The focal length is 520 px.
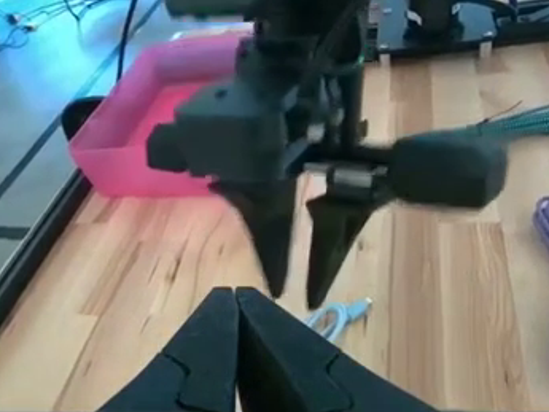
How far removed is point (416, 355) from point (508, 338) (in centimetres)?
5.8

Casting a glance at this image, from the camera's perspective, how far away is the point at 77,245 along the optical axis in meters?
0.499

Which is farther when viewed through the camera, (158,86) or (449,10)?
(158,86)

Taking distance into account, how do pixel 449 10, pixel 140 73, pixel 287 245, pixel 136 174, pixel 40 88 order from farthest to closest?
pixel 40 88
pixel 140 73
pixel 449 10
pixel 136 174
pixel 287 245

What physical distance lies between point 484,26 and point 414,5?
0.262ft

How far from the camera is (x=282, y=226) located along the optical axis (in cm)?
28.7

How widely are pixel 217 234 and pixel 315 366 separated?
1.344 ft

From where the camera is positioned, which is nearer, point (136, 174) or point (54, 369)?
point (54, 369)

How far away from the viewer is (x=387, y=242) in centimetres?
43.4

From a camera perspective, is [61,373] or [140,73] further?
[140,73]

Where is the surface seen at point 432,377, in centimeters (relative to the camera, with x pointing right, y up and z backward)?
(9.7, -10.8, -33.9)

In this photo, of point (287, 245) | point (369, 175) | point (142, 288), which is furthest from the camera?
point (142, 288)

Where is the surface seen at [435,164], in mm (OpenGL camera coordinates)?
(69, 18, -242)

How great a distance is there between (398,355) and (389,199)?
0.483 feet

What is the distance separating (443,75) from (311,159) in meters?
0.403

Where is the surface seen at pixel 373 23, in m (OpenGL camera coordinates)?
(0.123, 0.236, -0.702)

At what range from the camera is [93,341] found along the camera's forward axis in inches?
15.85

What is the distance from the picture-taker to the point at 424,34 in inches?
25.61

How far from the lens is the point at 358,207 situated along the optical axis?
0.254 meters

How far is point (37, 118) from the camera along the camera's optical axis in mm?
2752

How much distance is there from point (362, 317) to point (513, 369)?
96mm

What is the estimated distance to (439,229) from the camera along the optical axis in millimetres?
437

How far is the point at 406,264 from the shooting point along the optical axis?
41.4 cm
